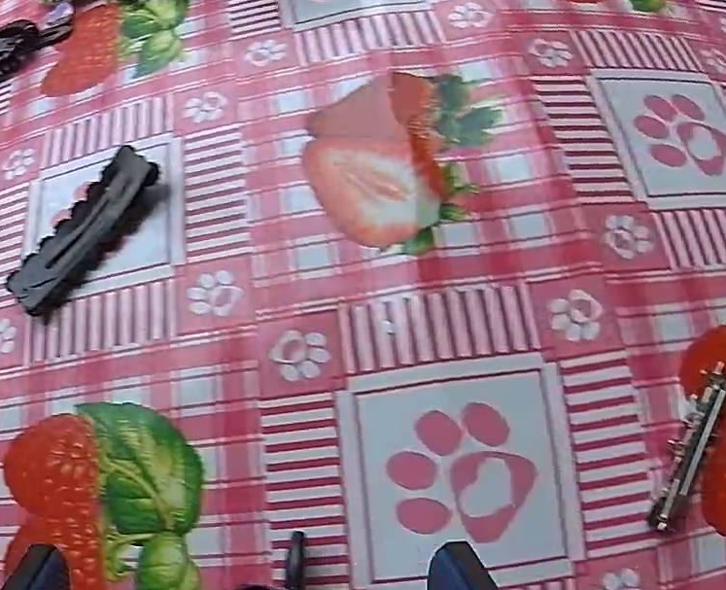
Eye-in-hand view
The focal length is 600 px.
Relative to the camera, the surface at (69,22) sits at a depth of 301 mm.
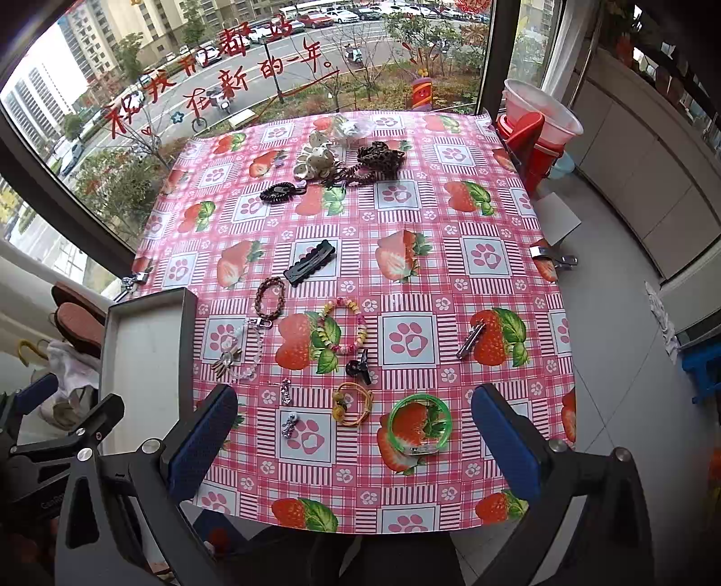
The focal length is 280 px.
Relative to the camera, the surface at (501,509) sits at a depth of 247 mm.
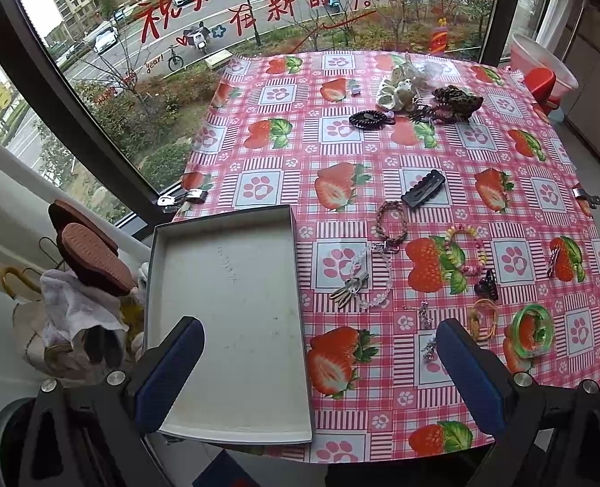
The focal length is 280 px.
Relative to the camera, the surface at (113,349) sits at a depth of 669 mm.
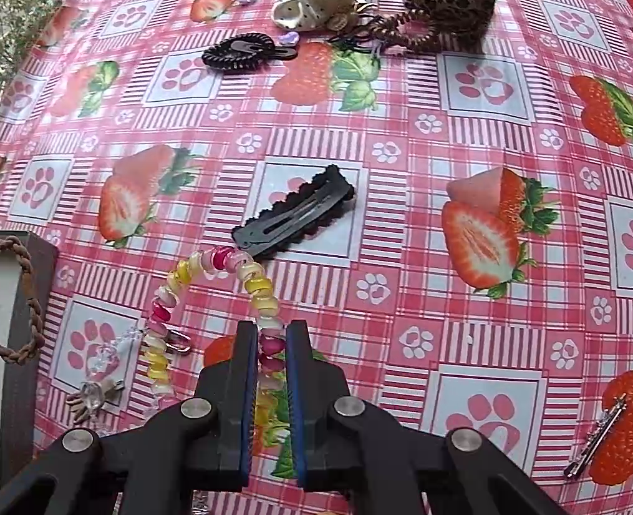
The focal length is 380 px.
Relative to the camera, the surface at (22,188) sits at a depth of 293 mm.
